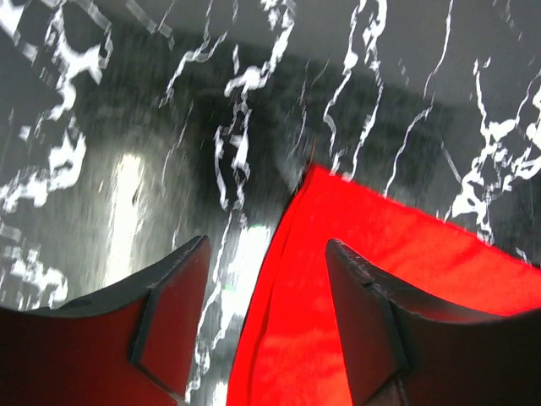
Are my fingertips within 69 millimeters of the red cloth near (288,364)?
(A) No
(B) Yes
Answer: A
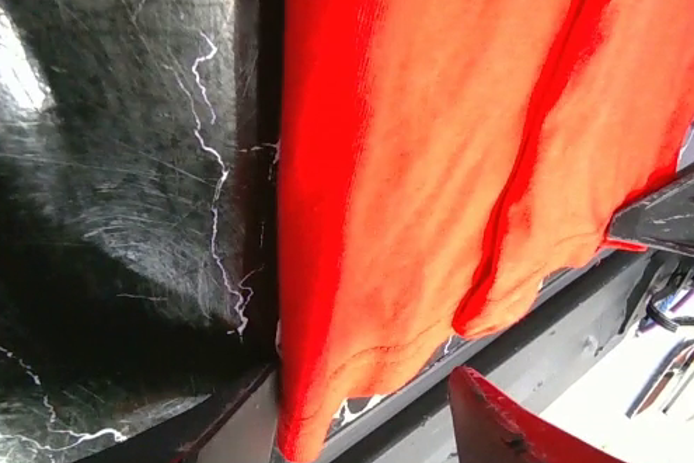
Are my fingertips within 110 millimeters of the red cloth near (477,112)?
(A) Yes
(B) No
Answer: A
